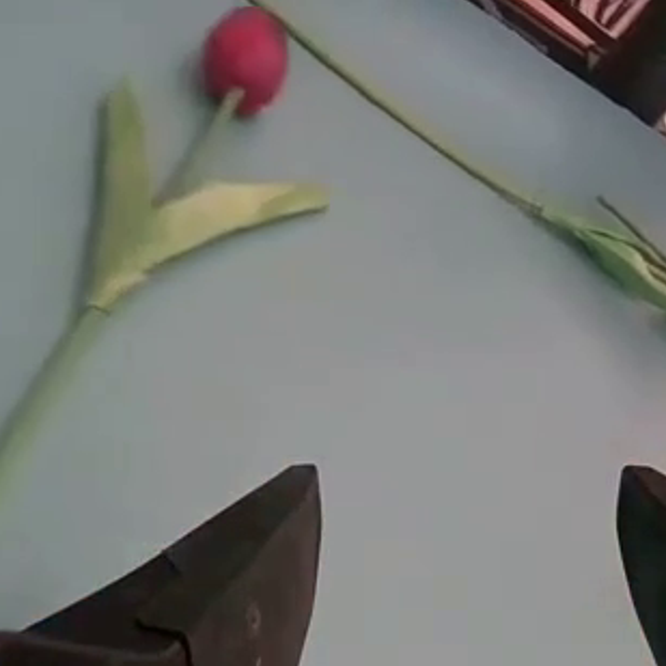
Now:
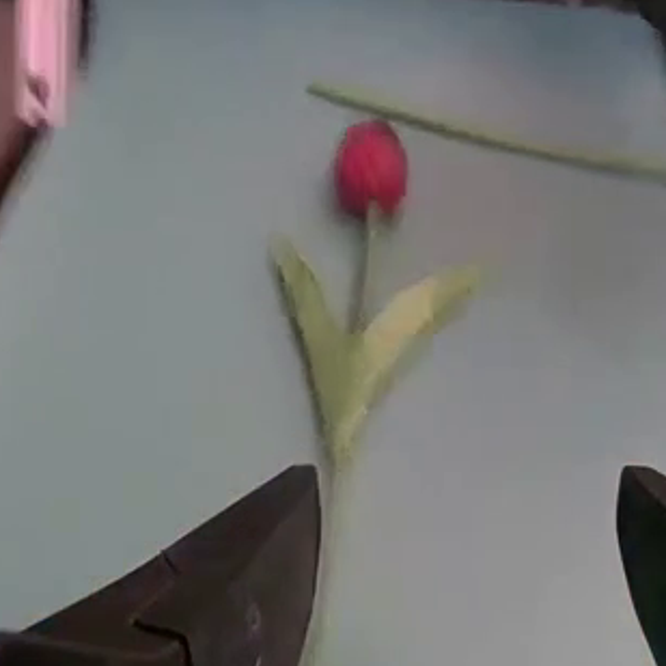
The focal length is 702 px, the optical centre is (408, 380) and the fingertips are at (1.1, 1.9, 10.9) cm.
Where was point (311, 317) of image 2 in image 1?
[123, 161]
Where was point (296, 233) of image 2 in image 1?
[140, 88]
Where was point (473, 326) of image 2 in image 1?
[287, 248]
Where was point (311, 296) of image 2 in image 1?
[132, 141]
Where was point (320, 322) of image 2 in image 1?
[131, 171]
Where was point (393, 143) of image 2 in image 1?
[280, 40]
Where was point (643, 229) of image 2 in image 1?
[480, 236]
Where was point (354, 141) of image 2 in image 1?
[241, 19]
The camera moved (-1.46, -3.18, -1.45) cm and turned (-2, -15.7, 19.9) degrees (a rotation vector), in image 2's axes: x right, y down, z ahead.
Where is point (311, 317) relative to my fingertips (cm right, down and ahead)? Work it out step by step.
In image 1: (123, 161)
Lens distortion: small
Without the rotation = (123, 161) rotated by (2, 15.7, -19.9) degrees = (268, 224)
Disparity in y = 224 - 317 = -93 px
Pixels from centre = 224 - 380 = -156 px
Depth = (focal length * move down - pixels from centre * move ahead) / disparity = (702 * (-3.18) - (-156) * (-1.45)) / (-93) = (-2232.36 - 226.2) / (-93) = -2458.56 / (-93) = 26.4 cm
Right of the camera = (x - centre x) * depth / focal length = (311 - 408) * 26.4 / 702 = -3.6 cm
Down from the camera = (y - centre y) * depth / focal length = (317 - 380) * 26.4 / 702 = -2.4 cm
Offset = (right, down, depth) - fingertips = (-3.6, -2.4, 26.4) - (1.1, 1.9, 10.9) = (-4.7, -4.3, 15.5) cm
Would closing now pinch that exact spot? no
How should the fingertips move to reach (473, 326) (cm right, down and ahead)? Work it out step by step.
In image 1: (287, 248)
Lens distortion: small
Without the rotation = (287, 248) rotated by (2, 15.7, -19.9) degrees = (435, 241)
Disparity in y = 241 - 326 = -85 px
Pixels from centre = 241 - 380 = -139 px
Depth = (focal length * move down - pixels from centre * move ahead) / disparity = (702 * (-3.18) - (-139) * (-1.45)) / (-85) = (-2232.36 - 201.55) / (-85) = -2433.91 / (-85) = 28.6 cm
Right of the camera = (x - centre x) * depth / focal length = (473 - 408) * 28.6 / 702 = 2.6 cm
Down from the camera = (y - centre y) * depth / focal length = (326 - 380) * 28.6 / 702 = -2.2 cm
Offset = (right, down, depth) - fingertips = (2.6, -2.2, 28.6) - (1.1, 1.9, 10.9) = (1.5, -4.1, 17.7) cm
Would closing now pinch that exact spot? no
